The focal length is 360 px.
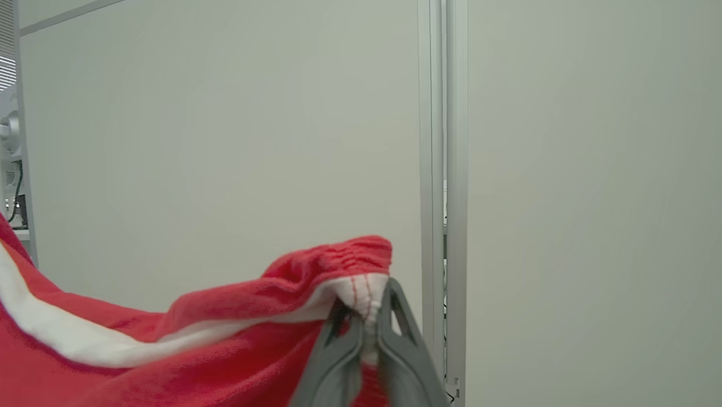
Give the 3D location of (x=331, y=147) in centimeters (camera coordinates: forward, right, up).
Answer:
(63.0, -5.2, 9.6)

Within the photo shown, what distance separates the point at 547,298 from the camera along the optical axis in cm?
53.2

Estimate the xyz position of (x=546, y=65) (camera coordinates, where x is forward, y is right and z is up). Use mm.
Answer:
(524, 266, 197)

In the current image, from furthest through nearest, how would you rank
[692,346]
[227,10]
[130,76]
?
[130,76], [227,10], [692,346]

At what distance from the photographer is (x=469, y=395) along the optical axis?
57.0cm

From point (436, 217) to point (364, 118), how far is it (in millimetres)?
201

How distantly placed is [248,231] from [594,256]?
58.0cm

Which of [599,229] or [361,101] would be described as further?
[361,101]

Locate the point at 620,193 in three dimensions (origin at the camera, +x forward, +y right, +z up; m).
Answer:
(0.497, 0.362, 0.014)

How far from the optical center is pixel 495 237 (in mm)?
556

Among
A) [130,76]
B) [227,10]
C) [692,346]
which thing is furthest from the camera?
[130,76]

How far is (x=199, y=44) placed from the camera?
2.223 ft

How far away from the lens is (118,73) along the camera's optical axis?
74.4 centimetres

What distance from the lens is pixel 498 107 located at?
1.797ft

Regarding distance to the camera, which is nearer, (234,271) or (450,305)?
(450,305)

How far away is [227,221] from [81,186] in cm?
39.1

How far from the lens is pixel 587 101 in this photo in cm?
50.9

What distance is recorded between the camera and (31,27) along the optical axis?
0.81 meters

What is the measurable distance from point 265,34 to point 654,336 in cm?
76.3

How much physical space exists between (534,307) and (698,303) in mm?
209

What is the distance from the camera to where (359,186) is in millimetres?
619

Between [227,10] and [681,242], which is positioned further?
[227,10]

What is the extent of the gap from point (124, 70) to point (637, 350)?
1026mm
